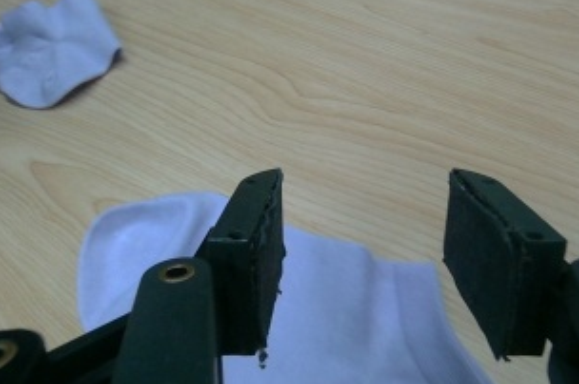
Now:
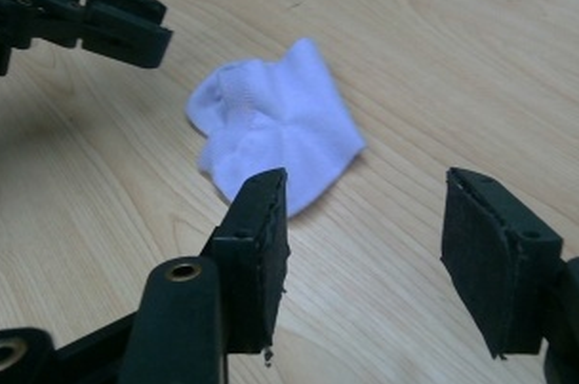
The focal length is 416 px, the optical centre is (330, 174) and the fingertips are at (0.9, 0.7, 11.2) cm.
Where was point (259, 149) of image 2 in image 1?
[39, 63]
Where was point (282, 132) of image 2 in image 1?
[56, 48]
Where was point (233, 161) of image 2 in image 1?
[16, 74]
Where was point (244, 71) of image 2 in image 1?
[22, 9]
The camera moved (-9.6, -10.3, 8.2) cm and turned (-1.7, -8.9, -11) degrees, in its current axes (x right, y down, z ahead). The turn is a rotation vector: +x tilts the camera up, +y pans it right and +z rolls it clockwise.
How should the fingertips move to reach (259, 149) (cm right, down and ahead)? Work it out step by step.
In image 1: (39, 63)
Lens distortion: small
With the camera's turn undone = (39, 63) rotated by (1.7, 8.9, 11) degrees = (149, 16)
Disparity in y = 16 - 149 = -133 px
Pixels from centre = 16 - 174 = -158 px
Depth = (focal length * move down - pixels from centre * move ahead) / disparity = (416 * (-10.3) - (-158) * 8.2) / (-133) = (-4284.8 - (-1295.6)) / (-133) = -2989.2 / (-133) = 22.5 cm
Right of the camera = (x - centre x) * depth / focal length = (259 - 330) * 22.5 / 416 = -3.8 cm
Down from the camera = (y - centre y) * depth / focal length = (149 - 174) * 22.5 / 416 = -1.4 cm
From the fingertips = (right, down, depth) - fingertips = (-3.8, -1.4, 22.5) - (0.9, 0.7, 11.2) = (-4.7, -2.1, 11.3) cm
Between the fingers? no
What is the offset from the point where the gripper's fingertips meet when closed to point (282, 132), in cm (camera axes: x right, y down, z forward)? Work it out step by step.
In image 1: (56, 48)
Lens distortion: small
With the camera's turn undone = (56, 48) rotated by (1.7, 8.9, 11) degrees = (165, 4)
Disparity in y = 4 - 132 = -128 px
Pixels from centre = 4 - 174 = -170 px
Depth = (focal length * move down - pixels from centre * move ahead) / disparity = (416 * (-10.3) - (-170) * 8.2) / (-128) = (-4284.8 - (-1394)) / (-128) = -2890.8 / (-128) = 22.6 cm
Right of the camera = (x - centre x) * depth / focal length = (282 - 330) * 22.6 / 416 = -2.6 cm
Down from the camera = (y - centre y) * depth / focal length = (132 - 174) * 22.6 / 416 = -2.3 cm
From the fingertips = (right, down, depth) - fingertips = (-2.6, -2.3, 22.6) - (0.9, 0.7, 11.2) = (-3.5, -3.0, 11.4) cm
Between the fingers? no
